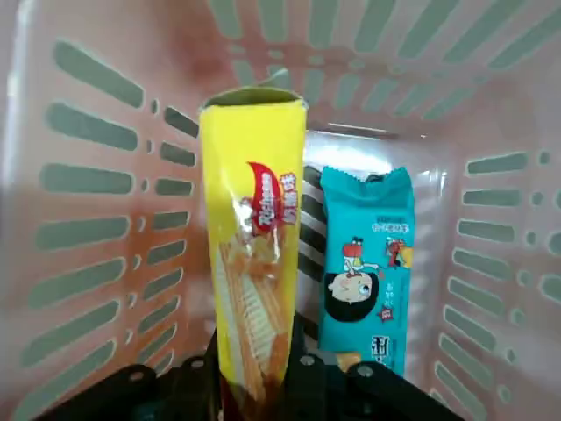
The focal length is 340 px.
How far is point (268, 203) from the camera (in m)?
0.10
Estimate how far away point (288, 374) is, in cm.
10.6
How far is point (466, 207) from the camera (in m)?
0.19
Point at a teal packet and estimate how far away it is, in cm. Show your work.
Location: (371, 214)
Opposite edges: (324, 270), (409, 271)
Size in pixels = √((409 − 324)² + (271 − 270)²) = 85 px
Real size ≈ 4.5 cm
Depth = focal length × real size / size in pixels = 340 × 4.5 / 85 = 18.0 cm
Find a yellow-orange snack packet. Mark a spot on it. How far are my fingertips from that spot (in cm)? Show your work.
Where the fingertips would meet: pixel (263, 331), depth ≈ 15.6 cm
Yellow-orange snack packet: pixel (252, 126), depth ≈ 10.0 cm
Forward = object depth − fingertip depth = 10.0 − 15.6 = -5.6 cm
Right of the fingertips ≈ 0.0 cm
Down from the fingertips ≈ -8.0 cm
Straight-line distance = √(forward² + right² + down²) = √((-5.6)² + 0.0² + (-8.0)²) = 9.8 cm
